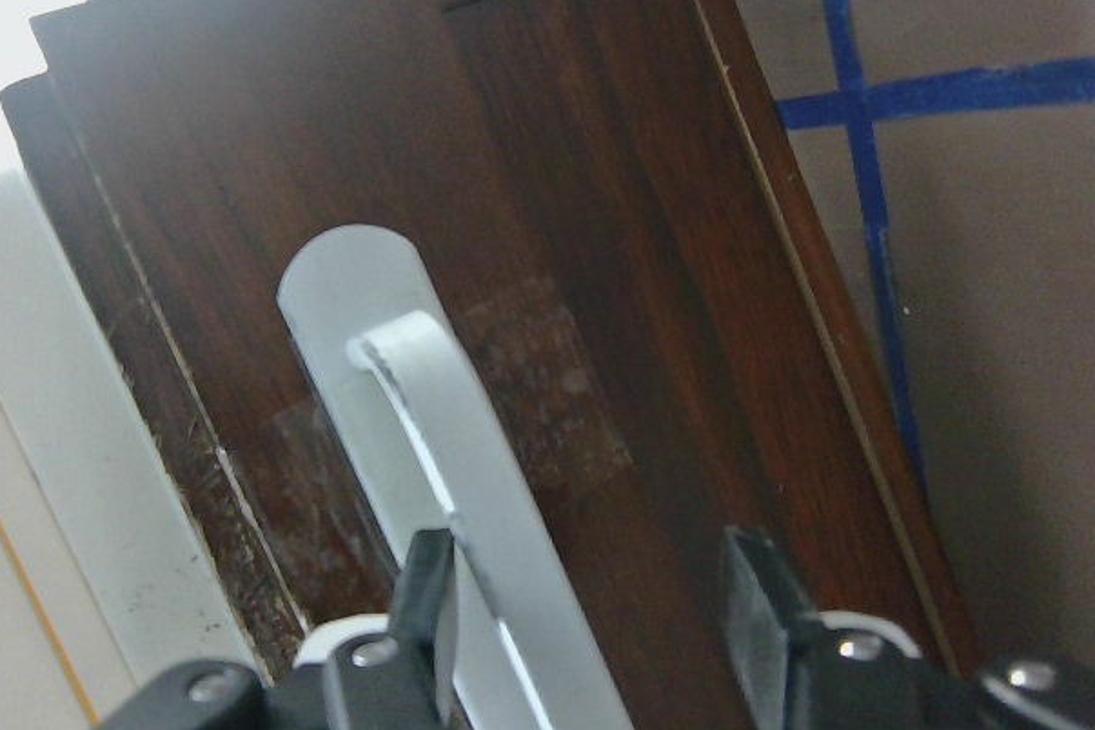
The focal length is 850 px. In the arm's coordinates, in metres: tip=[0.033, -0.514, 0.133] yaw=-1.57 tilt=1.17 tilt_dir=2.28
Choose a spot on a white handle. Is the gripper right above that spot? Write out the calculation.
White handle: at (402, 394)
Where the gripper would land: (589, 556)
Offset right in the image ~ -0.040 m
Offset up in the image ~ 0.018 m
Image right, in the arm's axes = (cos(yaw), sin(yaw)) = (cos(-1.57), sin(-1.57)) = (0.001, -1.000)
Image up, in the arm's axes = (-sin(yaw), cos(yaw)) = (1.000, 0.001)
Move = offset right * image right + offset up * image up = -0.040 * (0.001, -1.000) + 0.018 * (1.000, 0.001) = (0.018, 0.040) m
Target = tip + move = (0.033, -0.514) + (0.018, 0.040) = (0.051, -0.474) m
Length of the move = sqrt(0.018**2 + 0.040**2) = 0.044 m
Lined up (within 0.02 m)? 0.044 >= 0.02, so no
